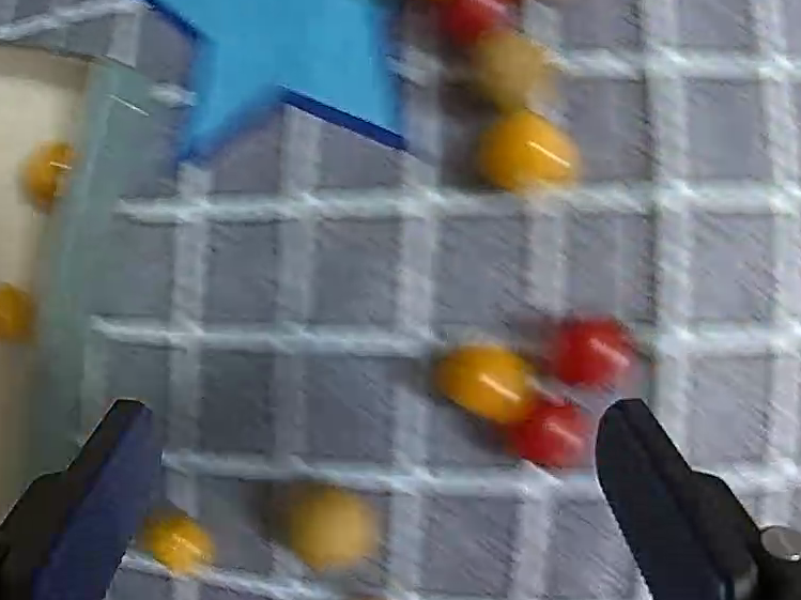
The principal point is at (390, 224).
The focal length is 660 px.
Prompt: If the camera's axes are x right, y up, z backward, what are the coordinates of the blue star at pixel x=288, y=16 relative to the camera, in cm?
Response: (-3.2, 7.9, -22.5)

